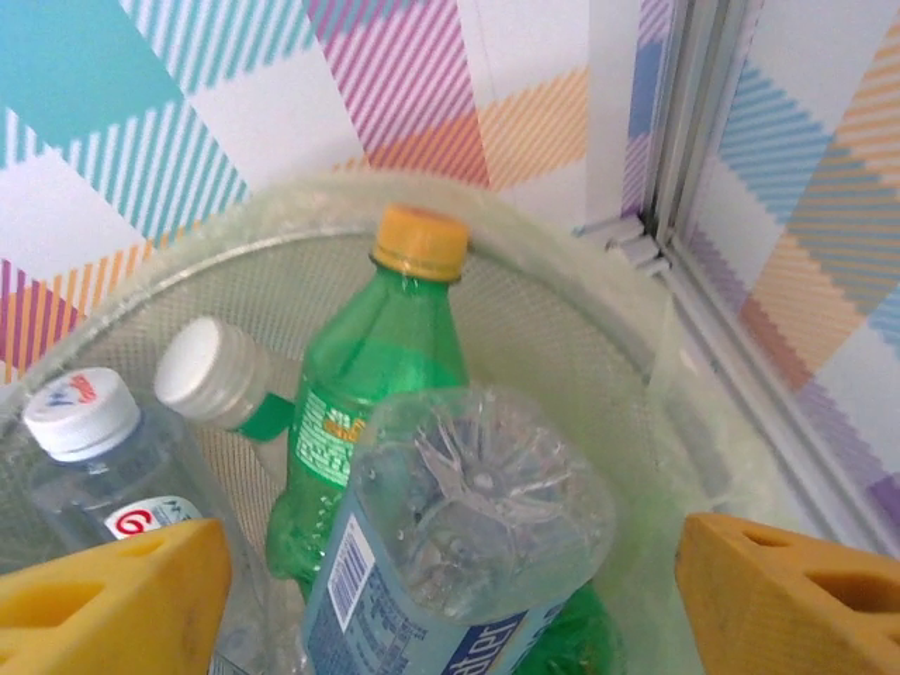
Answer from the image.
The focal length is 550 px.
In the gripper's frame, what is the left/right and up/down move toward the yellow cap at (419, 242)? I need it in cm. No need to be exact. Digits only. Use signs: + is right and down. -> -1, -2
How much approach distance remains between the fingertips and the bottle at (391, 343)? I need it in cm. No need to be exact. Digits only. -> 10
The bottle at (391, 343), relative to the gripper: left side or right side? -> left
Looking down the gripper's axis, how far ahead of the tips is the white cap at (86, 411)? I need it in cm. No need to be exact. Digits only. -> 9
Would you say the bin at (560, 324) is less than 7 centimeters from the gripper's fingertips? -> Nope.
how far is the white cap at (86, 411) off the gripper centerline, left or right? I need it in cm. No need to be exact. Digits only. Use signs: + is right. -> -13
